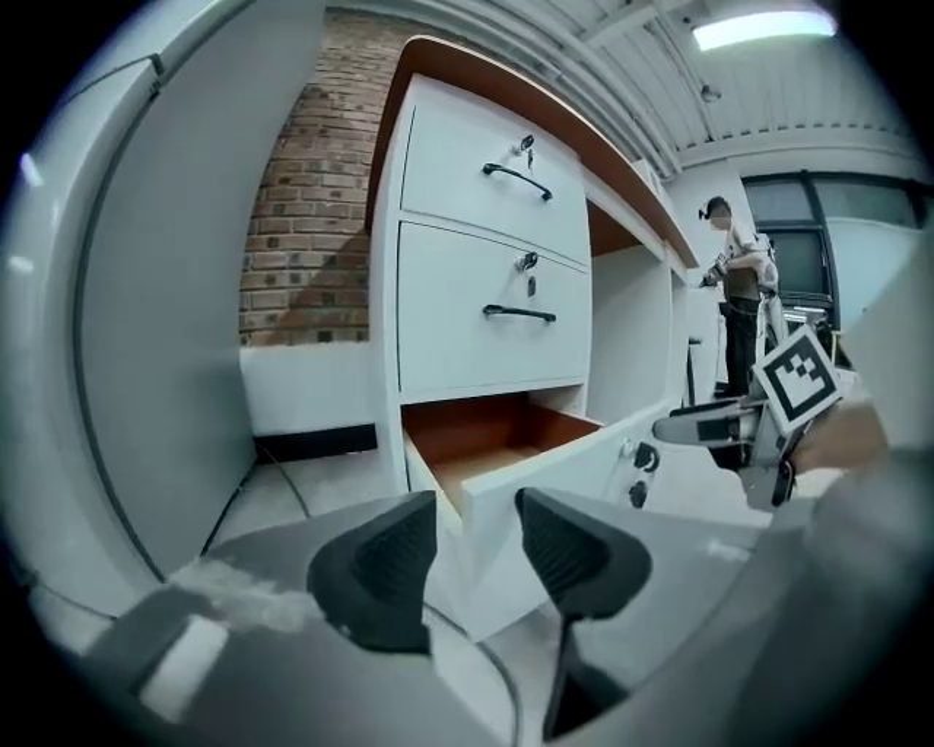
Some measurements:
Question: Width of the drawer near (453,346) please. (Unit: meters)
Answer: The breadth of the drawer near (453,346) is about 0.170 m.

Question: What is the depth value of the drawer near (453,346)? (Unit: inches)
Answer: The drawer near (453,346) is at a depth of 9.1 in.

